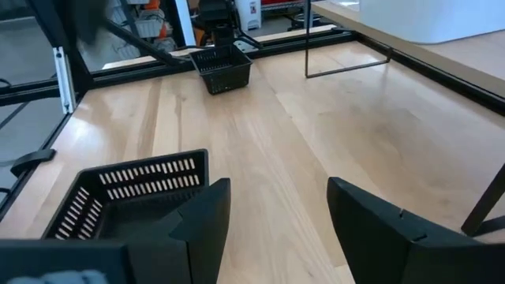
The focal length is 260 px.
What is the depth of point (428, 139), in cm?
36.1
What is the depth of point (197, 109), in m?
0.491
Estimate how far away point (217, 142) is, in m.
0.404
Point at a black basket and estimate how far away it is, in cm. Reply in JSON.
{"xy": [226, 75], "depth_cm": 50.6}
